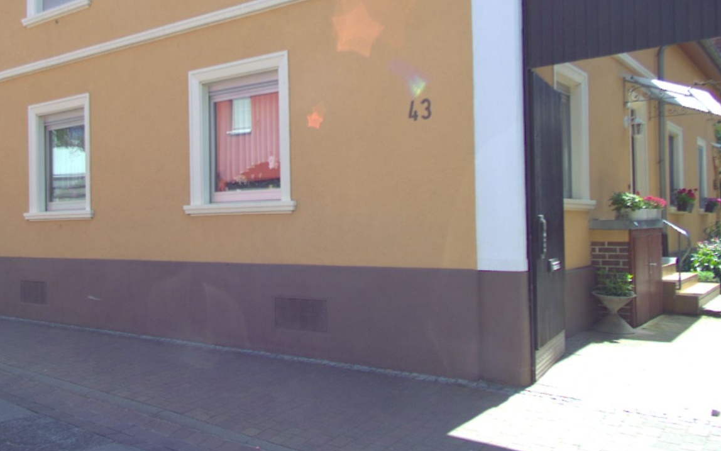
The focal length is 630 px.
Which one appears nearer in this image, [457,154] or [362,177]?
[457,154]

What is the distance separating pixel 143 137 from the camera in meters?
8.12

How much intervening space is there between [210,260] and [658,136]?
8.63 metres

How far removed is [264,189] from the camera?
307 inches

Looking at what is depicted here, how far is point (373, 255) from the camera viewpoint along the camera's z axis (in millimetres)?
6503

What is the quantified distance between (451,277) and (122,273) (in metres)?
4.60

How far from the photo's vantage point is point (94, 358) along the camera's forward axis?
27.6 ft

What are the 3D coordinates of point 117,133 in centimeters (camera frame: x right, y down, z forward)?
(-338, -125, 836)

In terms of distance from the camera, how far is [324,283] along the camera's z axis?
6.75 meters

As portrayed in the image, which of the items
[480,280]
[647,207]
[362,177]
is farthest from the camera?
[647,207]

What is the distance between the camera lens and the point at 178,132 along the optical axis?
784cm

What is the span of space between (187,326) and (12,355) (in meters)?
3.85

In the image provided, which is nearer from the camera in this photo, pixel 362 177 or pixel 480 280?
pixel 480 280

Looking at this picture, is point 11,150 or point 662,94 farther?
point 11,150

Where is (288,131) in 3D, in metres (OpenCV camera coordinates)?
(-0.81, -1.02, 7.01)

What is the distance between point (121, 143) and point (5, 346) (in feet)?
12.9

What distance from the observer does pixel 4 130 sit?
382 inches

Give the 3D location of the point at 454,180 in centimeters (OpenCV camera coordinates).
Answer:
(87, -42, 615)

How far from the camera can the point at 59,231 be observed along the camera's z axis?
9.72 meters

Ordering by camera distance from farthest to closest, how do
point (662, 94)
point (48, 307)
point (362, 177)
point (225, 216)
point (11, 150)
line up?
point (11, 150), point (48, 307), point (225, 216), point (362, 177), point (662, 94)

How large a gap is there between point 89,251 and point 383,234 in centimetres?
461

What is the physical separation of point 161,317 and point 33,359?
286cm

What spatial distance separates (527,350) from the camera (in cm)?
576
